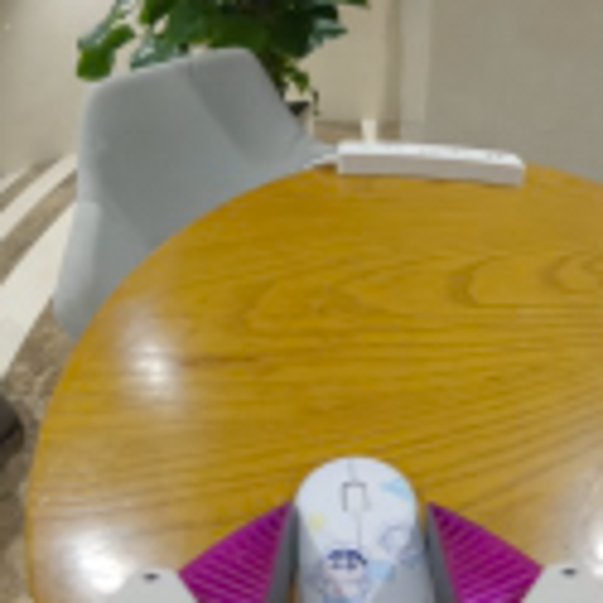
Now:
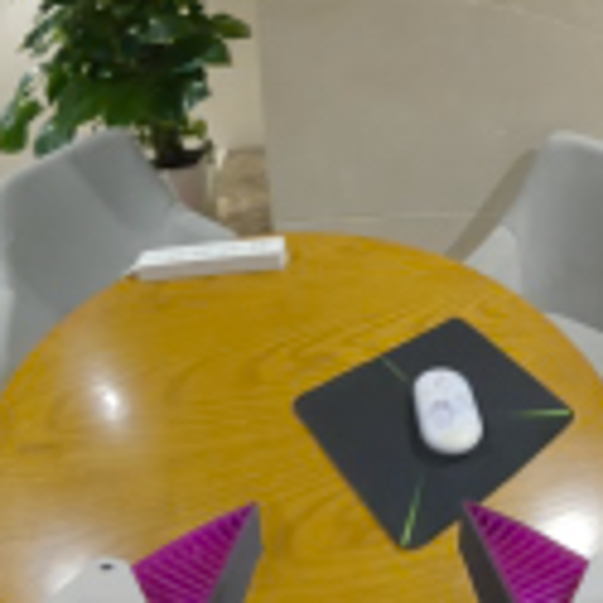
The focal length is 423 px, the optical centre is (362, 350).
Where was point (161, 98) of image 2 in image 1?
[284, 32]
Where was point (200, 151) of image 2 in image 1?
[301, 105]
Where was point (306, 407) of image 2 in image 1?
out of view
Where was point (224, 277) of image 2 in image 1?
[455, 182]
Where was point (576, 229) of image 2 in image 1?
out of view
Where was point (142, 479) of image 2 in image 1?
[458, 403]
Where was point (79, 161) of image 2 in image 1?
[194, 74]
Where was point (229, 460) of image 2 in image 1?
[578, 376]
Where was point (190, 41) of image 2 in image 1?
out of view
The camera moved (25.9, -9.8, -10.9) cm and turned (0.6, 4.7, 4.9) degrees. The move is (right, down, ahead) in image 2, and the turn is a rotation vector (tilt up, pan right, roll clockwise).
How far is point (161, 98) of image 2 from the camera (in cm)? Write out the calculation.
In image 1: (284, 32)
Lens distortion: too large to triangulate
Depth by eye ≈ 110.7 cm
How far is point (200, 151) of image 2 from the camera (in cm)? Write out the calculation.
In image 1: (301, 105)
Lens distortion: too large to triangulate
Depth by eye ≈ 162.7 cm
